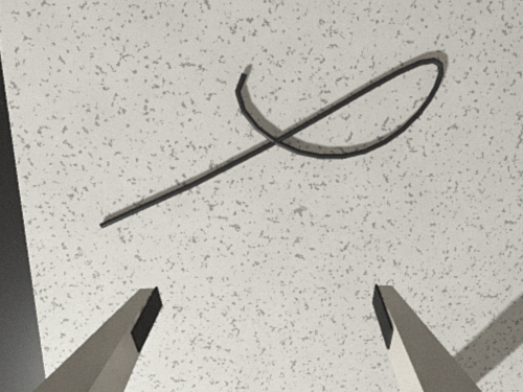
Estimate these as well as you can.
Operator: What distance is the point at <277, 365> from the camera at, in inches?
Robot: 13.2 in
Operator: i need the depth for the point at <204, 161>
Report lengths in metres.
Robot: 0.302 m
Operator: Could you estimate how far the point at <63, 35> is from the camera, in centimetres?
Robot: 28.7 cm
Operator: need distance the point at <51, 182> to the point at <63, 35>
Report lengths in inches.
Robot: 4.9 in
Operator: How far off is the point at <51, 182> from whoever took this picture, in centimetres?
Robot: 30.5 cm
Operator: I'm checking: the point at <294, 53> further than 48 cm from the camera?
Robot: no
